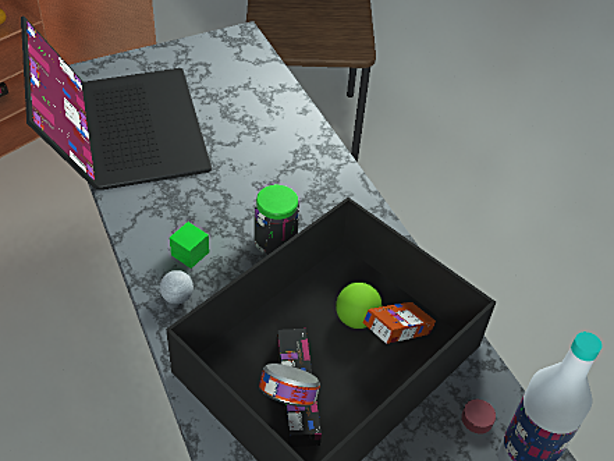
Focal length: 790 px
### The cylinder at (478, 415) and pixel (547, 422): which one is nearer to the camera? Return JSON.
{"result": "pixel (547, 422)"}

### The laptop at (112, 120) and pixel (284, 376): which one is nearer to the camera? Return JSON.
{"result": "pixel (284, 376)"}

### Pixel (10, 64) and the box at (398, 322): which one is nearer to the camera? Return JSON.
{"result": "box at (398, 322)"}

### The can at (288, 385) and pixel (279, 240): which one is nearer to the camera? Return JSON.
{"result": "can at (288, 385)"}

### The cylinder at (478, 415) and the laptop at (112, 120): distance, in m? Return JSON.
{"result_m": 0.93}

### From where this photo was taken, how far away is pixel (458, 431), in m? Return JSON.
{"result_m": 1.22}

